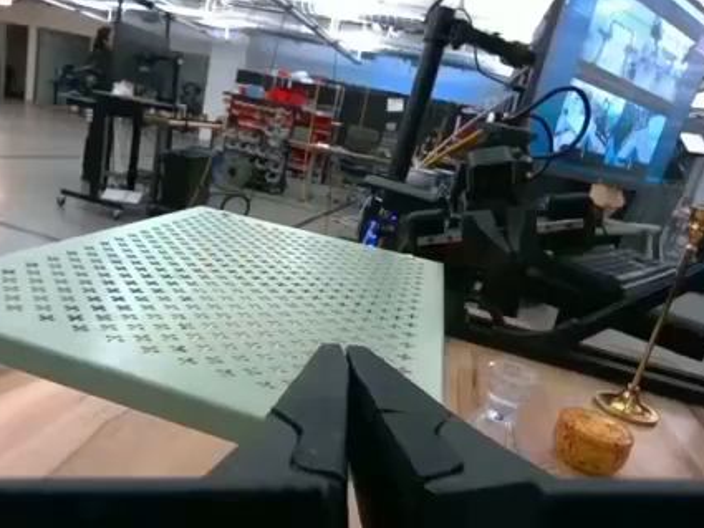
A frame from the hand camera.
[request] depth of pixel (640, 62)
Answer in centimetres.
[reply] In camera coordinates, pixel (640, 62) has a depth of 108 cm.
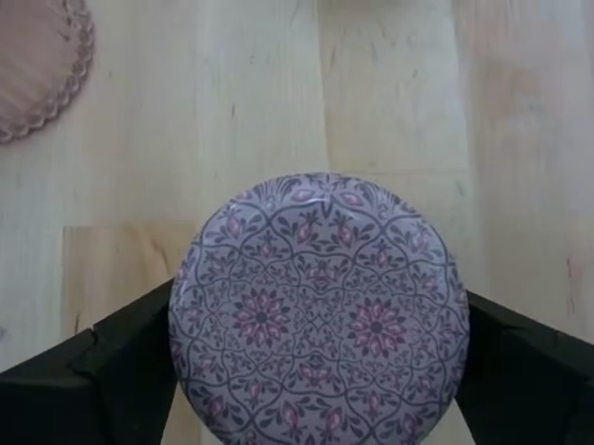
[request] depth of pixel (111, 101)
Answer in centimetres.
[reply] In camera coordinates, pixel (111, 101) has a depth of 14 cm.
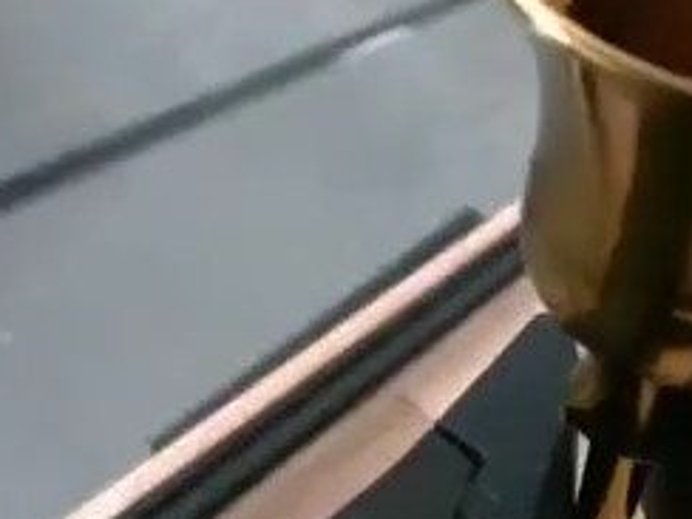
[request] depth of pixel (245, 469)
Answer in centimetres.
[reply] In camera coordinates, pixel (245, 469) has a depth of 42 cm.
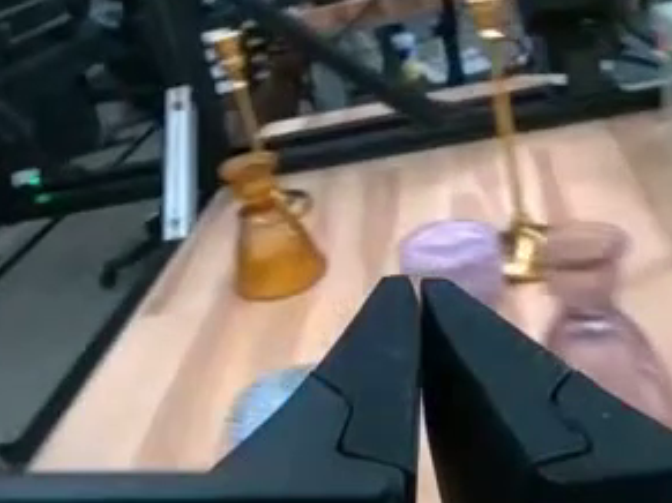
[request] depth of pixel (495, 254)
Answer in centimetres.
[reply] In camera coordinates, pixel (495, 254) has a depth of 43 cm.
